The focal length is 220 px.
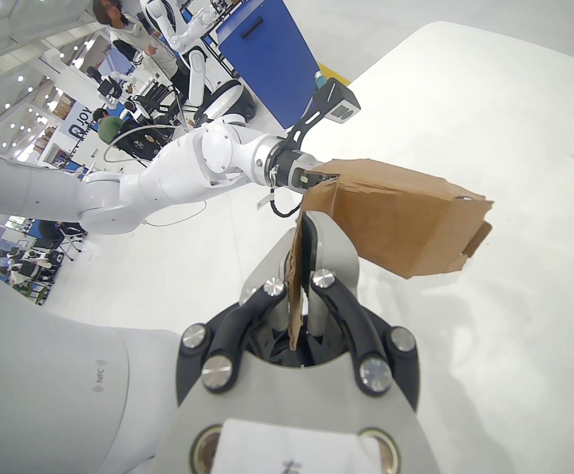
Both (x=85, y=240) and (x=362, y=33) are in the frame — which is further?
(x=85, y=240)

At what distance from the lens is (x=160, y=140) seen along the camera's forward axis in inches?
132.75

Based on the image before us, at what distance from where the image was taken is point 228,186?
1.193 feet

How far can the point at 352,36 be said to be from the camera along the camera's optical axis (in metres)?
2.089

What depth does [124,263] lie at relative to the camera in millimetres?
2454

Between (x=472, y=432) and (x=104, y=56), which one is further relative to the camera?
(x=104, y=56)

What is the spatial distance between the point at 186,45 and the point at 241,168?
206.4 centimetres

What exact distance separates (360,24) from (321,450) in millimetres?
3015

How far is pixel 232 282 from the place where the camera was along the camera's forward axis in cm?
136.3

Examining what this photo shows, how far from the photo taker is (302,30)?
2.798 meters

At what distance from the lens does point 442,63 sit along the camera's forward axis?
1.574 ft

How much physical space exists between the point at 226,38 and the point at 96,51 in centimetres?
537.1

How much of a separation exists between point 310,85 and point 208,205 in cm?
127.3

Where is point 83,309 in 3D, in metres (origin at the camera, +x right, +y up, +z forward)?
(-2.760, -1.085, 2.578)

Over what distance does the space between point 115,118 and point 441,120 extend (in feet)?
14.208

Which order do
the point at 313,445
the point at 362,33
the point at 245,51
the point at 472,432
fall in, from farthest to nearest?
the point at 362,33 > the point at 245,51 > the point at 472,432 > the point at 313,445

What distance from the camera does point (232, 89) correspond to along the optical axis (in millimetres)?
2212

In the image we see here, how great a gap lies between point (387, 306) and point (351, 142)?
0.378m

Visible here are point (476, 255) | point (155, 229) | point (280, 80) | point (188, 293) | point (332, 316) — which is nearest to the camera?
point (332, 316)

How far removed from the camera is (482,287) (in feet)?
0.941

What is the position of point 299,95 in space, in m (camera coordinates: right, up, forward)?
(0.032, 0.811, 1.328)

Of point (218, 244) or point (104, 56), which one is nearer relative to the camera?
point (218, 244)

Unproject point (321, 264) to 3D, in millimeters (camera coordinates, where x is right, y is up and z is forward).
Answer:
(12, -16, 94)
